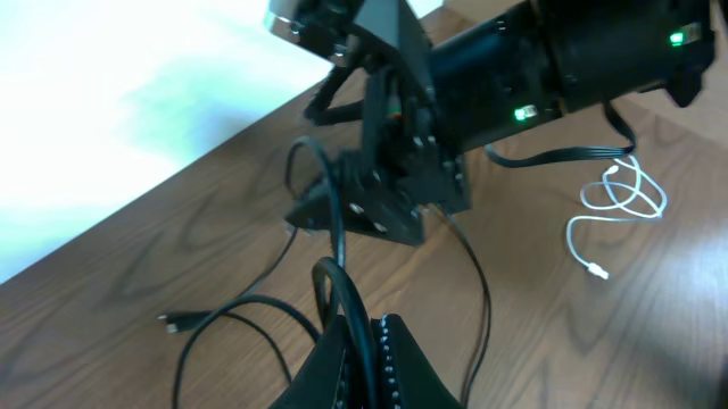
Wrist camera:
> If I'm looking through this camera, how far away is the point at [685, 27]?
137 mm
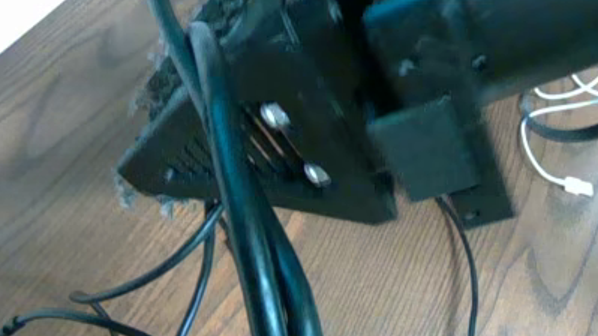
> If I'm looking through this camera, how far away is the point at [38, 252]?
385 mm
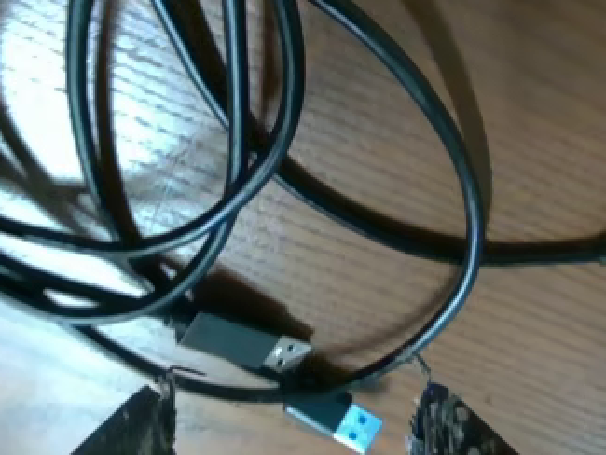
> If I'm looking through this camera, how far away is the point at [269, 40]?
135 mm
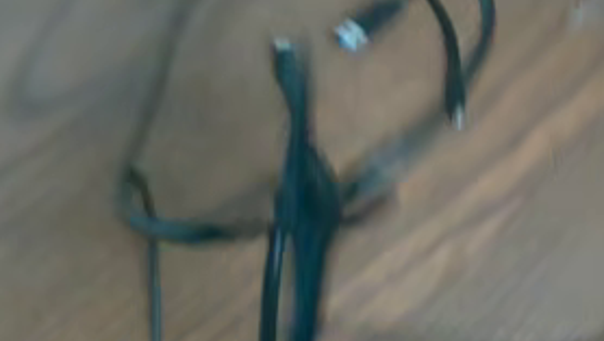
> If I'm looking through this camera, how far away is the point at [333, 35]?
409 mm
